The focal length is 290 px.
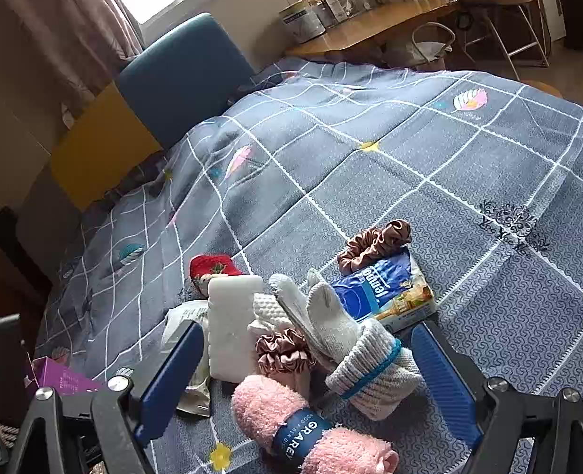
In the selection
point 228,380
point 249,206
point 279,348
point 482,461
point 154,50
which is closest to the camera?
point 482,461

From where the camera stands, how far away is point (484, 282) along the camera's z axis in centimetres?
18.4

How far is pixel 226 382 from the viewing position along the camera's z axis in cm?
25.3

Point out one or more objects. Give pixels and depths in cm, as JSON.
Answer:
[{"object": "blue tissue pack", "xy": [380, 295], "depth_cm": 20.0}, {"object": "scrunchie", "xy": [375, 245], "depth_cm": 22.2}, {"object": "wooden desk", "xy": [380, 25], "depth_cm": 69.2}, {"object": "pink towel roll", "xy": [314, 437], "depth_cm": 14.6}]

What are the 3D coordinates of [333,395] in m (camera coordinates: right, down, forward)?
(0.031, 0.119, 0.194)

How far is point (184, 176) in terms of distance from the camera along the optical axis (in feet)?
1.796

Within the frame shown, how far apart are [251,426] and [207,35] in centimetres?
98.5

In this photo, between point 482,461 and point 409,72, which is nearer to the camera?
point 482,461

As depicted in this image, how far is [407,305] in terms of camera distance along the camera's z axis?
18.6 cm

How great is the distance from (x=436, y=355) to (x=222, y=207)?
36.8 cm

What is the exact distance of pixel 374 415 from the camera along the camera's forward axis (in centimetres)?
15.1

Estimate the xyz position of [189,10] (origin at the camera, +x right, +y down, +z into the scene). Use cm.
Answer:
(-42.7, -92.1, 86.2)

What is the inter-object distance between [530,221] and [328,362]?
7.98 inches

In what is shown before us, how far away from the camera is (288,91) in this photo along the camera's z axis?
0.610m

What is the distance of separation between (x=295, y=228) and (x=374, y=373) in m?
0.209

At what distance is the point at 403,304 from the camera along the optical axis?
18.8 centimetres

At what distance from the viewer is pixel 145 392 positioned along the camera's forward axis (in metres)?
0.068

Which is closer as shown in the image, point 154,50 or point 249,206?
point 249,206
